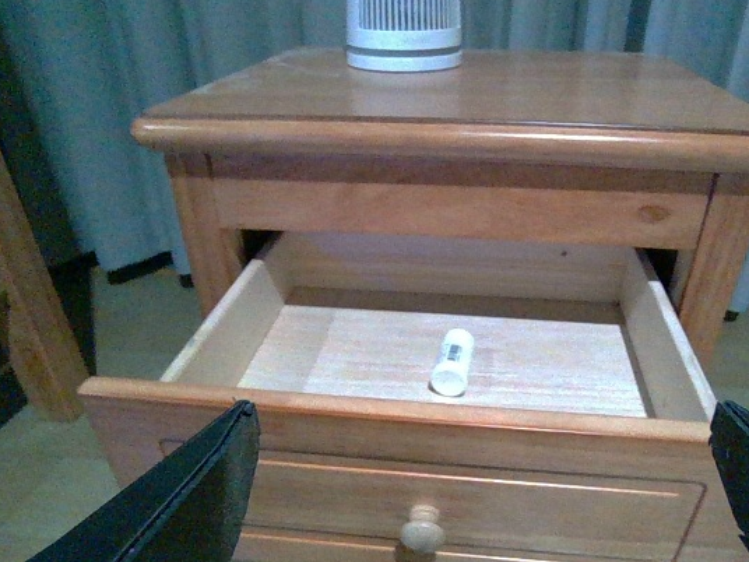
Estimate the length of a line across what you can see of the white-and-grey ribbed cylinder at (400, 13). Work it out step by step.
Actual size ≈ 12.3 cm
Edge pixels: (347, 13), (460, 13)
Apparent size = 460 − 347 = 113 px
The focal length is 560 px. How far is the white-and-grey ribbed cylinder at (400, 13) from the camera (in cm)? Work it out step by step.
Distance from the camera = focal length × actual size / apparent size = 560 × 12.3 / 113 = 61.0 cm
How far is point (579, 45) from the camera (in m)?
0.908
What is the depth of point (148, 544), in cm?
6.8
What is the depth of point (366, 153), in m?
0.406
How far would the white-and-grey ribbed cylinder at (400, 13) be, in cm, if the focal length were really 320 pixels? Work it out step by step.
Distance from the camera = focal length × actual size / apparent size = 320 × 12.3 / 113 = 34.8 cm
